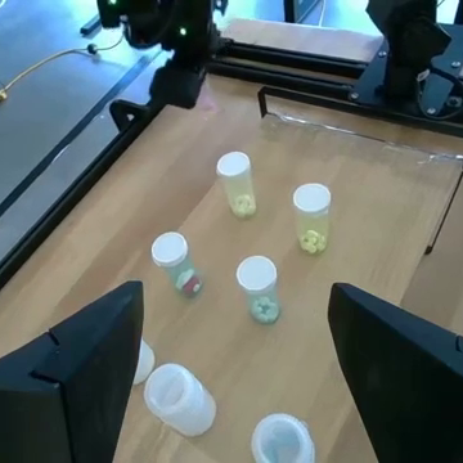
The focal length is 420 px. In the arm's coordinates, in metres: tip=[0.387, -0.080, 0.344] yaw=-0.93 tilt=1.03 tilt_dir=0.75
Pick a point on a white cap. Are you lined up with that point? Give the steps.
White cap: pixel (313, 194)
Where the gripper would land if lowered vertically: (265, 436)
Offset right in the picture ~ 0.049 m
Offset up in the picture ~ 0.157 m
Picture right, in the arm's axes = (cos(yaw), sin(yaw)) = (cos(-0.93), sin(-0.93)) = (0.598, -0.802)
Picture up, in the arm's axes = (-sin(yaw), cos(yaw)) = (0.802, 0.598)
Move = offset right * picture right + offset up * picture up = 0.049 * (0.598, -0.802) + 0.157 * (0.802, 0.598) = (0.155, 0.055) m
Goal = tip + move = (0.387, -0.080) + (0.155, 0.055) = (0.542, -0.025) m
Length of the move = sqrt(0.155**2 + 0.055**2) = 0.164 m
Lined up (within 0.02 m)? 0.164 >= 0.02, so no
